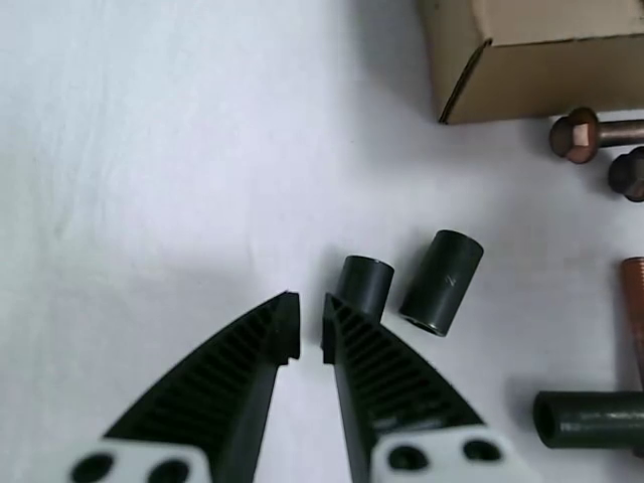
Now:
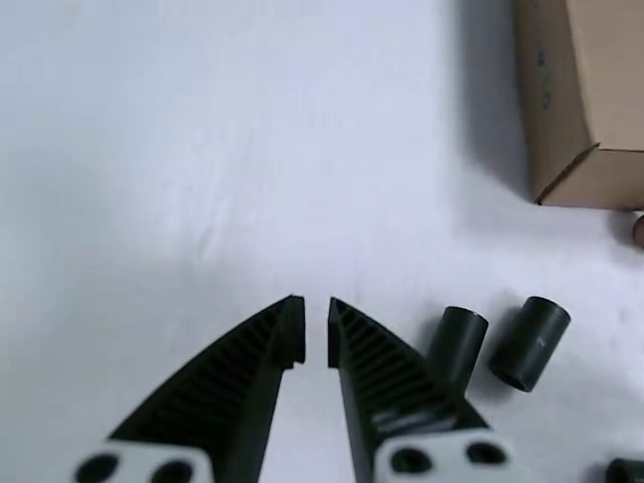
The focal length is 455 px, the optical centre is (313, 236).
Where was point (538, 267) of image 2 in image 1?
[448, 195]
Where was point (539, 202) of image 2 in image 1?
[445, 121]
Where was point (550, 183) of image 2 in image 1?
[450, 97]
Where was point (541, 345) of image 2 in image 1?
[452, 285]
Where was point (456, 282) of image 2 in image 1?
[359, 225]
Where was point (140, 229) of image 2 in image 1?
out of view
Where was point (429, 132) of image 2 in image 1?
[315, 55]
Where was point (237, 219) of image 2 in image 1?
[100, 188]
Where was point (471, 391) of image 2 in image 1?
hidden
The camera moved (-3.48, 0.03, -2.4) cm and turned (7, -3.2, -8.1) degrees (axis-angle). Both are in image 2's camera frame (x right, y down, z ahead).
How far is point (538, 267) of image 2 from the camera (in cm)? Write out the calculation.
Same point in image 1: (448, 195)
Lens distortion: small
Corrected for the turn = (448, 195) rotated by (-7, 3.2, 8.1) degrees = (477, 272)
Parallax in x = 477 - 538 = -61 px
Pixels from centre = 477 - 313 = 164 px
Depth = (focal length * move right - pixels from centre * move ahead) / parallax = (455 * (-3.48) - 164 * (-2.4)) / (-61) = (-1583.4 - (-393.6)) / (-61) = -1189.8 / (-61) = 19.5 cm
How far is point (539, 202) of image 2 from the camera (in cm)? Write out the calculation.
Same point in image 1: (445, 121)
Lens distortion: small
Corrected for the turn = (445, 121) rotated by (-7, 3.2, 8.1) degrees = (481, 198)
Parallax in x = 481 - 539 = -58 px
Pixels from centre = 481 - 313 = 168 px
Depth = (focal length * move right - pixels from centre * move ahead) / parallax = (455 * (-3.48) - 168 * (-2.4)) / (-58) = (-1583.4 - (-403.2)) / (-58) = -1180.2 / (-58) = 20.3 cm
